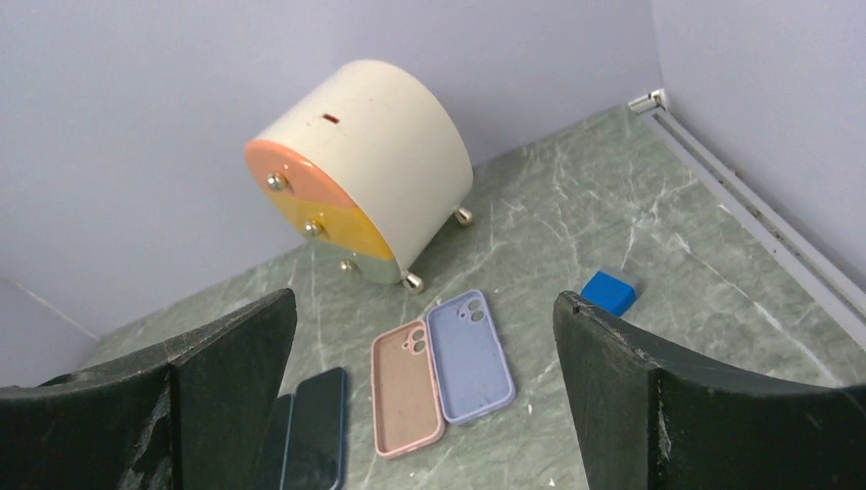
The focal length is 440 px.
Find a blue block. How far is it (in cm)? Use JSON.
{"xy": [612, 286], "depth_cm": 44.1}
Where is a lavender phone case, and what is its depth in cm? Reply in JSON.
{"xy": [470, 366], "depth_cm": 47.1}
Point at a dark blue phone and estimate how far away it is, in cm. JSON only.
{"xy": [317, 426], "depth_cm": 49.9}
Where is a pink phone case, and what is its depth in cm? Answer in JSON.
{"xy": [406, 415], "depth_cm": 46.4}
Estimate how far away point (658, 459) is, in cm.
7.8
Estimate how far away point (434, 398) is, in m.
0.46
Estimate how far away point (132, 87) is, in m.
0.61
